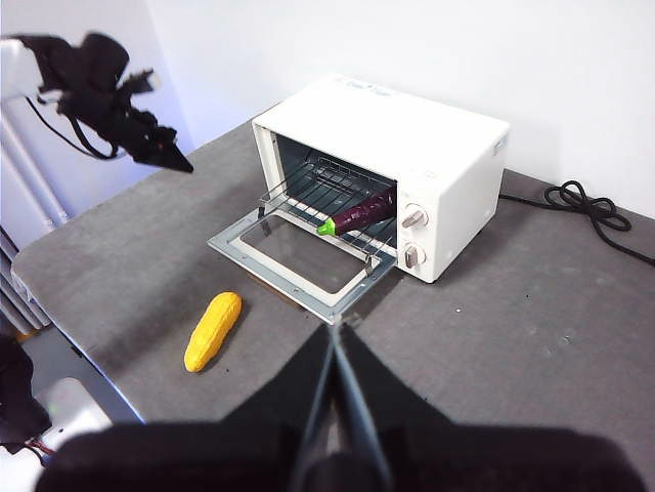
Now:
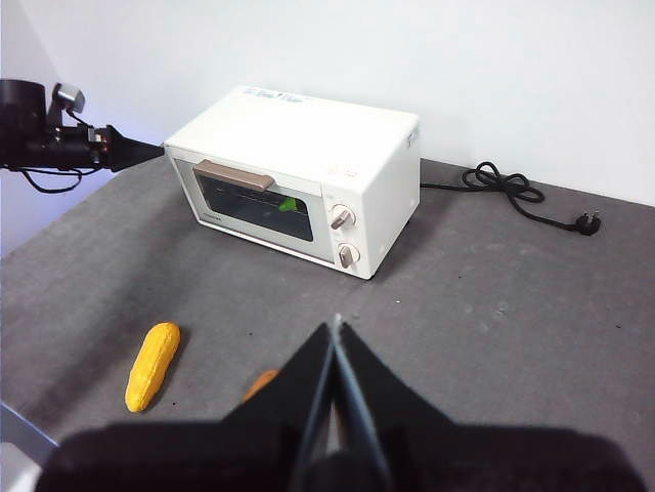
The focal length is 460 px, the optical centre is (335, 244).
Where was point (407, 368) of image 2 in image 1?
[459, 379]
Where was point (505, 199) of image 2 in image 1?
[587, 223]
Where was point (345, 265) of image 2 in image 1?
[409, 265]
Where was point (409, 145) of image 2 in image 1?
[495, 153]
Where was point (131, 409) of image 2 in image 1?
[188, 368]
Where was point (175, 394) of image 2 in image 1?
[229, 361]
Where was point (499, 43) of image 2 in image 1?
[609, 59]
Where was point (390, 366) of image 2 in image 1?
[441, 373]
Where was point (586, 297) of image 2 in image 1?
out of view
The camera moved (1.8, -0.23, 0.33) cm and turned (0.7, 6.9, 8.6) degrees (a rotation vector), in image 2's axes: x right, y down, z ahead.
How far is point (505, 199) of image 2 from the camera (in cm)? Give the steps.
Match in image 1: (587, 223)
Lens distortion: small
Without the rotation = (587, 223) rotated by (-0.7, -6.9, -8.6) degrees = (514, 198)
Shift in x = 514 - 505 = 9 px, too small to triangulate
Depth by eye: about 85.3 cm
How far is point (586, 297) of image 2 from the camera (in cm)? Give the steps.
Match in image 1: out of view, so can't triangulate
Depth by eye: about 68.0 cm
